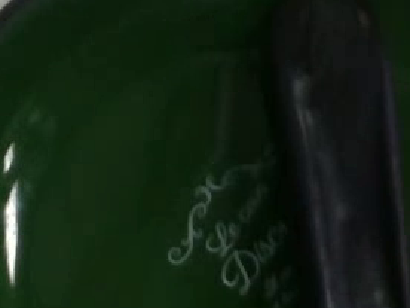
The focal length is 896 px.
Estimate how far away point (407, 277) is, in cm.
26.9
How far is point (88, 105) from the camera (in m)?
0.309
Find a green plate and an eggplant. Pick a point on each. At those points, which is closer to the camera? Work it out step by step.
Green plate: pixel (55, 204), depth ≈ 30.2 cm
Eggplant: pixel (343, 216), depth ≈ 27.1 cm
Depths: 27.1 < 30.2
Closer: eggplant
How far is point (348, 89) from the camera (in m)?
0.285
